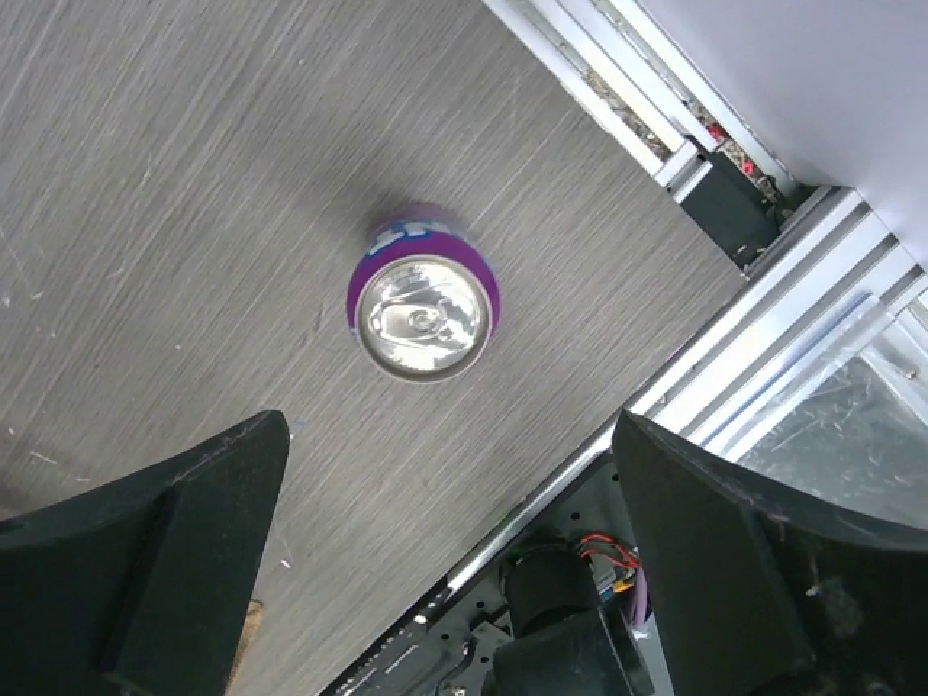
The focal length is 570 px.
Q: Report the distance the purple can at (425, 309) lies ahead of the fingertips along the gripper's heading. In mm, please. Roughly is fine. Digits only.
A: 77
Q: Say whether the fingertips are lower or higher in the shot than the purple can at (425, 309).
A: lower
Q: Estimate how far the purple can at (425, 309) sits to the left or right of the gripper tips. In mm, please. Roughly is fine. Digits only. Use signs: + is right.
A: -10
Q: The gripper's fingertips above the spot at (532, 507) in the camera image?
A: yes
